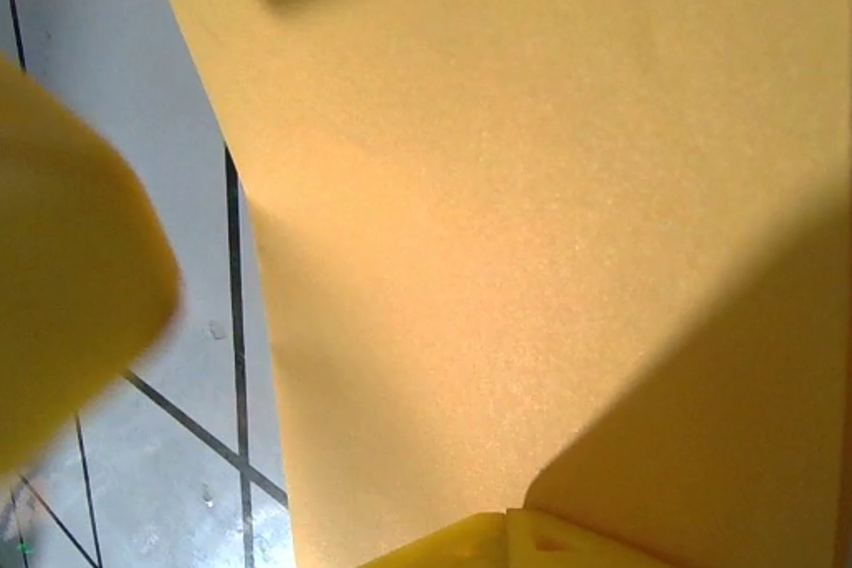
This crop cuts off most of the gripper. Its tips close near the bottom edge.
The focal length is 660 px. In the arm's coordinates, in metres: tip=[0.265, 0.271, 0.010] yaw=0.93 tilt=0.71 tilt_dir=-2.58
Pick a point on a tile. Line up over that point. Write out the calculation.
Tile: at (101, 35)
Going straight down, the gripper lands at: (512, 544)
Error right in the image ~ -0.107 m
Error up in the image ~ 0.083 m
Image right, in the arm's axes = (cos(yaw), sin(yaw)) = (cos(0.93), sin(0.93)) = (0.598, 0.802)
Image up, in the arm's axes = (-sin(yaw), cos(yaw)) = (-0.802, 0.598)
Move = error right * image right + error up * image up = -0.107 * (0.598, 0.802) + 0.083 * (-0.802, 0.598) = (-0.131, -0.036) m
New position = tip + move = (0.265, 0.271) + (-0.131, -0.036) = (0.134, 0.235) m
Distance to move = sqrt((-0.131)**2 + (-0.036)**2) = 0.136 m
Lined up before moving (within 0.02 m)? 0.136 >= 0.02, so no
